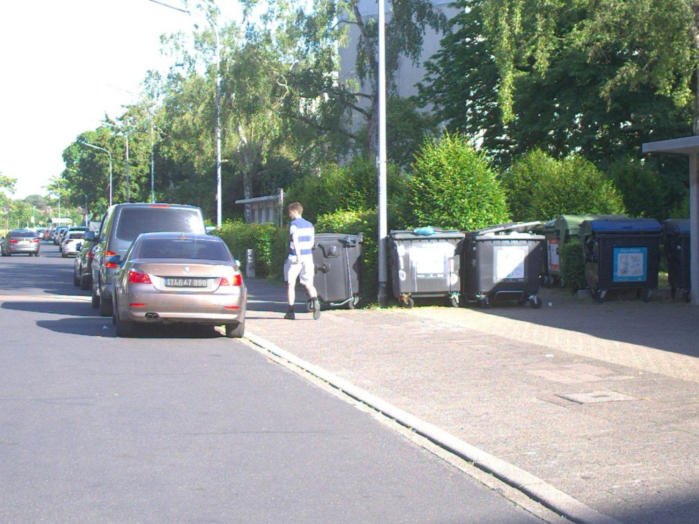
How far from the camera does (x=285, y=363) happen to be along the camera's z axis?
746 inches

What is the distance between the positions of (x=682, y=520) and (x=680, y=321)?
15.7 meters

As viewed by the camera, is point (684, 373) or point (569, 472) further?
point (684, 373)

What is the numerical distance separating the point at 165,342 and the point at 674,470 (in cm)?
1230

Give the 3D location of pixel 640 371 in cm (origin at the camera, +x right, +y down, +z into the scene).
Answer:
(292, 109, 1619)

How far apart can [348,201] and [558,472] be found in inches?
1029

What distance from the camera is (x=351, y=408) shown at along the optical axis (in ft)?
45.8

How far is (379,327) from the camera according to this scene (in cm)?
2382

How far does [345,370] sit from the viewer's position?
1767 cm

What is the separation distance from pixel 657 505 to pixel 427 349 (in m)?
10.5

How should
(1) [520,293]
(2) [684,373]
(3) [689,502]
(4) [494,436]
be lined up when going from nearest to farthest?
(3) [689,502]
(4) [494,436]
(2) [684,373]
(1) [520,293]

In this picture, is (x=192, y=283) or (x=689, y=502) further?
(x=192, y=283)

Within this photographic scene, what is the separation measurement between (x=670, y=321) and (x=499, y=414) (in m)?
11.4

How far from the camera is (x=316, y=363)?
61.5 feet

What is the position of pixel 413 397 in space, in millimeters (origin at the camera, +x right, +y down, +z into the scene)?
(599, 1249, 14930)

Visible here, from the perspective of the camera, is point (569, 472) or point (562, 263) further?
point (562, 263)

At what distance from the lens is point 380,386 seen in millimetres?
16000

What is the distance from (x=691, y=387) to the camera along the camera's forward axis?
14.6 meters

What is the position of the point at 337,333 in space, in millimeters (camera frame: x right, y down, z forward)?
(-176, 1029, 23347)

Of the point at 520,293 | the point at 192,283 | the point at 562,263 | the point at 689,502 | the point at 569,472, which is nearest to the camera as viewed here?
the point at 689,502

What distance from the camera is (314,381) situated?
1670 cm

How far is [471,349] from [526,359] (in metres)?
1.49

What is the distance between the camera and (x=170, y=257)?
22.3 metres
